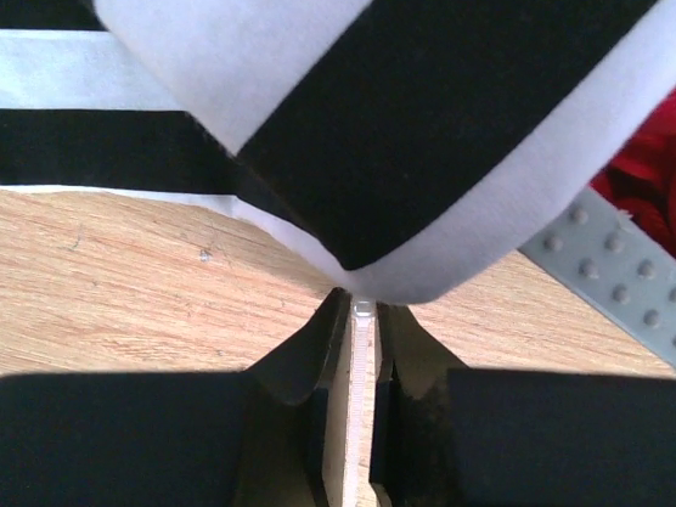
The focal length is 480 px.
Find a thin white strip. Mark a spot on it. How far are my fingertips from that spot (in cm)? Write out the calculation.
Where the fingertips would meet: at (340, 303), depth ≈ 15.0 cm
Thin white strip: at (23, 68), depth ≈ 11.5 cm
Ahead = object depth - fingertip depth = 11.5 - 15.0 = -3.5 cm
Right of the fingertips ≈ -7.6 cm
Down from the fingertips ≈ -6.1 cm
Straight-line distance = sqrt(ahead^2 + right^2 + down^2) = sqrt((-3.5)^2 + (-7.6)^2 + (-6.1)^2) = 10.4 cm
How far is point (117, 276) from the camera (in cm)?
14.7
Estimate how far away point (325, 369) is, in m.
0.083
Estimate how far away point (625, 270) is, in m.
0.061
